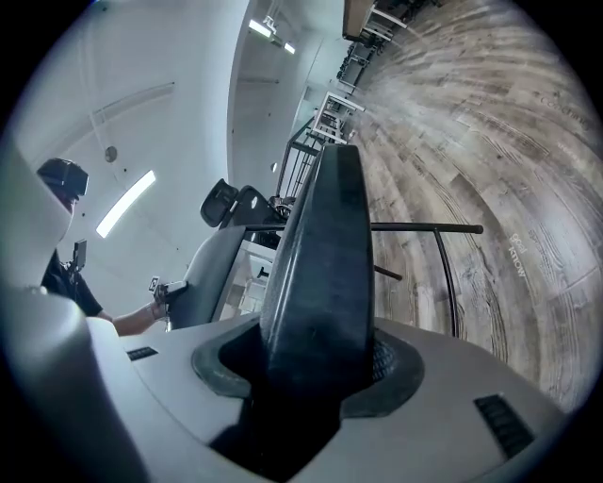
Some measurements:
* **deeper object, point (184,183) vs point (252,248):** Point (184,183)
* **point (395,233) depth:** 67.5 cm
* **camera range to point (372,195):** 101.1 cm
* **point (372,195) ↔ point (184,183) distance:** 432.5 cm
